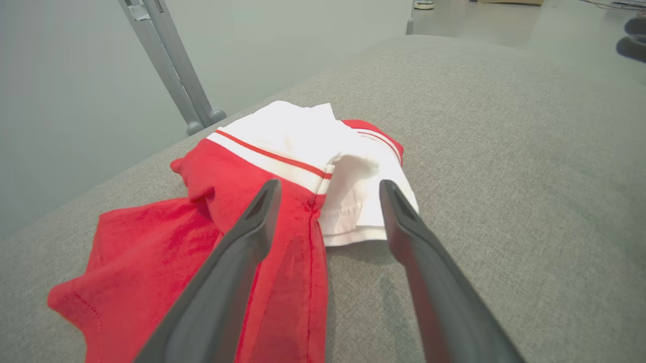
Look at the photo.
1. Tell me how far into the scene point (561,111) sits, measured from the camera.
~11in
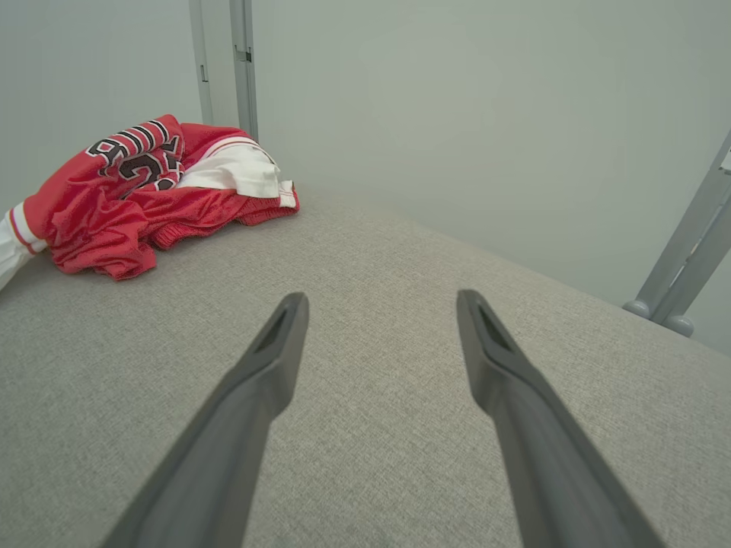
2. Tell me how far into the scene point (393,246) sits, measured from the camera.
~16in
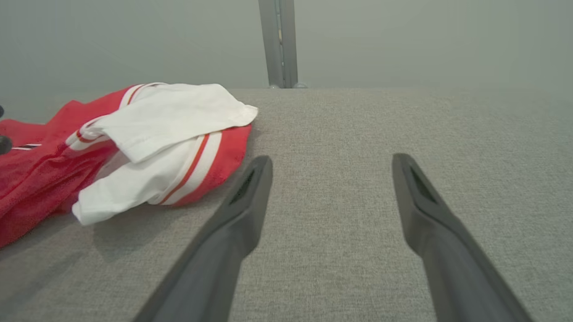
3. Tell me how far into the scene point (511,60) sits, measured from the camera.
~27in
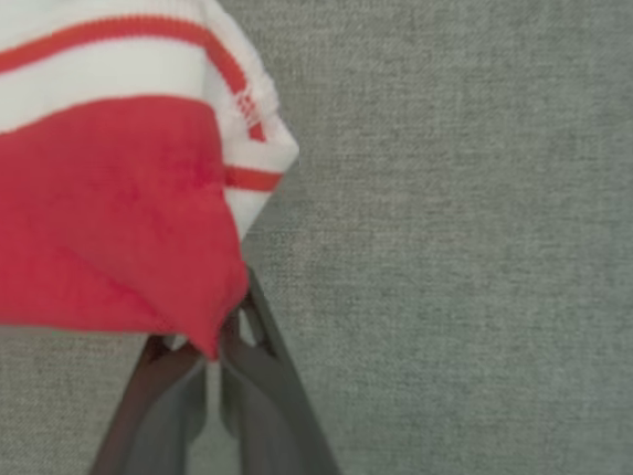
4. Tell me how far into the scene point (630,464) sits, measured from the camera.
~6in
